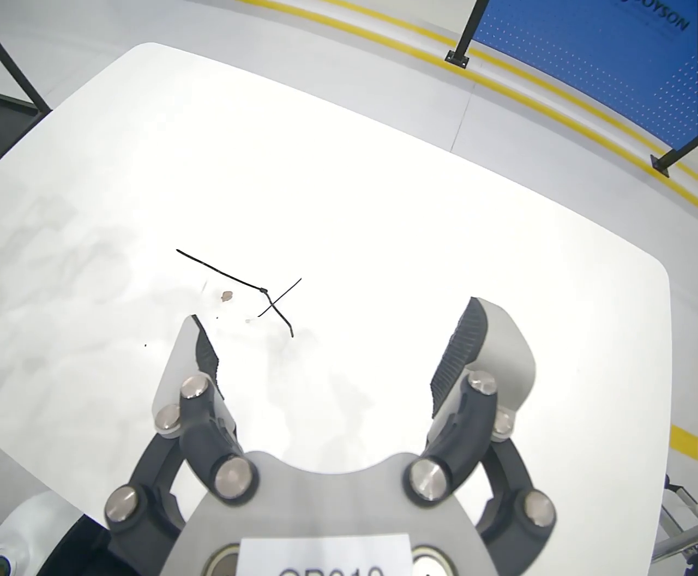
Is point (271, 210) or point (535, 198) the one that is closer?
point (271, 210)

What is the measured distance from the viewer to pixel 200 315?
0.29 metres

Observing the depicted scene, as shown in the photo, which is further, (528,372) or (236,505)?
(528,372)

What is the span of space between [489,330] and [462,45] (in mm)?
2109

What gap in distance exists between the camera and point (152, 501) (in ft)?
0.21

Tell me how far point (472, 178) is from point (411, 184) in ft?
0.35

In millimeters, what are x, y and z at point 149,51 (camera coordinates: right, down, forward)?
(-358, -438, 443)

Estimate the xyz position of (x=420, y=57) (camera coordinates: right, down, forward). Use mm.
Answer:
(500, -1462, 1586)

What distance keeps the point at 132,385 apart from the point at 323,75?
177.6cm

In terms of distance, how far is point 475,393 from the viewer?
0.07 meters

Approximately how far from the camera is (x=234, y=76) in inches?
17.31

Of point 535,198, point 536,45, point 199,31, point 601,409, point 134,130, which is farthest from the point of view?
point 199,31

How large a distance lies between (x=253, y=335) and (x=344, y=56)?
6.296ft

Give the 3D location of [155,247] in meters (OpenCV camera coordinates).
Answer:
(-0.221, -0.046, 0.307)

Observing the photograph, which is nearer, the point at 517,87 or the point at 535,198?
the point at 535,198

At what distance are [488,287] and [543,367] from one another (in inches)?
4.46

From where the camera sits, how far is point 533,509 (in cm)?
6.2

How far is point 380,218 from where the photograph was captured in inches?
14.18

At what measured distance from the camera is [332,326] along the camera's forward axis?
300 mm

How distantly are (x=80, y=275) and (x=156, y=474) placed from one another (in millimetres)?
326

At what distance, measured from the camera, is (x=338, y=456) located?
0.831 feet

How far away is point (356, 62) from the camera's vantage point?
1.52m

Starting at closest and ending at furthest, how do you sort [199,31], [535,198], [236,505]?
[236,505]
[535,198]
[199,31]
